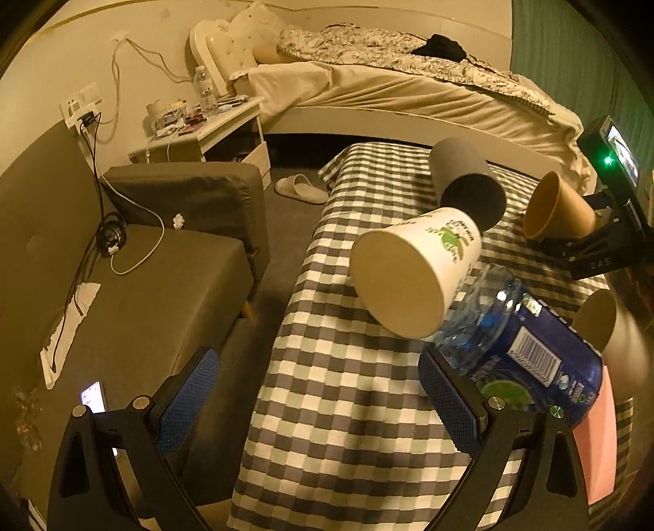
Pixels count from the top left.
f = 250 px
**Depth ordering question: the white printed cup @ 413,270 in front of the grey sofa @ 143,286 relative to the camera? (Y/N)**
Y

**How far does the checked tablecloth @ 348,409 sit from the grey sofa @ 143,286? A rough figure will do. Reply in plain English.**
roughly 53 cm

**In this image, which is closer: the nightstand @ 213,127 or the bed @ 409,90? Reply in plain English.**
Closer: the nightstand

**I need to know: is the grey cup @ 466,180 nearer the camera than the checked tablecloth @ 348,409 is? (Y/N)**
N

**Which of pixel 512,215 or pixel 150,148 is the shorter distance from the camera? Reply in plain English.**
That's pixel 512,215.

**Can you tell me which is farther away, pixel 289,415 or pixel 219,77? Reply in plain English.**
Pixel 219,77 is further away.

**How much extra depth does pixel 441,82 have over pixel 208,173? A rough figure will do. Reply in plain English.**
About 23 cm further away.

